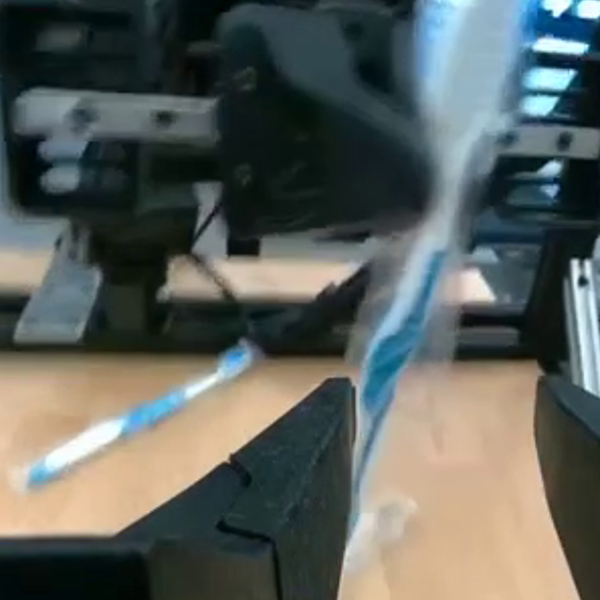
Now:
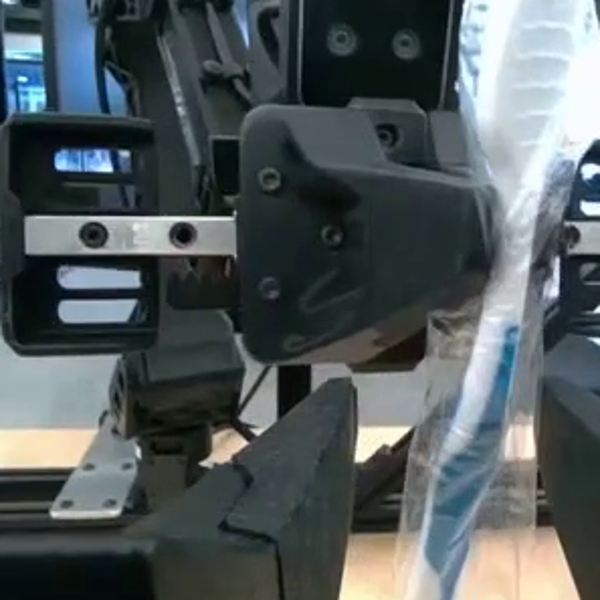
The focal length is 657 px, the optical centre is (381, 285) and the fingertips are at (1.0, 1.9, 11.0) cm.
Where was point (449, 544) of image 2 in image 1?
[379, 396]
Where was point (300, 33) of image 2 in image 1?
out of view
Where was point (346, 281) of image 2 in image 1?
[312, 175]
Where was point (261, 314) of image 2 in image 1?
[238, 198]
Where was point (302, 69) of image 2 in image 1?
out of view
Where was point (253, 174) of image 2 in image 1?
[231, 74]
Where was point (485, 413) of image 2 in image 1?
[415, 310]
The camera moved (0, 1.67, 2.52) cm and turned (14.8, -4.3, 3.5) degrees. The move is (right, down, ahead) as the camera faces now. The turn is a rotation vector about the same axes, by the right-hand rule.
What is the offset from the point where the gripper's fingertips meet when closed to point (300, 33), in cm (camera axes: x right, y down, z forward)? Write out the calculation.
In image 1: out of view, so can't triangulate
Estimated depth ~ 18.1 cm
Right of the camera = (x - centre x) * depth / focal length = (300 - 381) * 18.1 / 657 = -2.2 cm
Down from the camera = (y - centre y) * depth / focal length = (33 - 285) * 18.1 / 657 = -6.9 cm
Offset = (right, down, depth) - fingertips = (-2.2, -6.9, 18.1) - (1.0, 1.9, 11.0) = (-3.2, -8.8, 7.1) cm
Between the fingers? no
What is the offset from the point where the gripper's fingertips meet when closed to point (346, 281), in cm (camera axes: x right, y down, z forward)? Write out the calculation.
In image 1: (312, 175)
Lens distortion: small
Corrected for the turn = (312, 175) rotated by (-14.8, 4.3, -3.5) degrees = (361, 349)
Disparity in y = 349 - 281 = 68 px
Pixels from centre = 349 - 285 = 64 px
Depth = (focal length * move down - pixels from centre * move ahead) / disparity = (657 * 1.67 - 64 * 2.52) / 68 = (1097.19 - 161.28) / 68 = 935.91 / 68 = 13.8 cm
Right of the camera = (x - centre x) * depth / focal length = (346 - 381) * 13.8 / 657 = -0.7 cm
Down from the camera = (y - centre y) * depth / focal length = (281 - 285) * 13.8 / 657 = -0.1 cm
Offset = (right, down, depth) - fingertips = (-0.7, -0.1, 13.8) - (1.0, 1.9, 11.0) = (-1.7, -2.0, 2.8) cm
Between the fingers? no
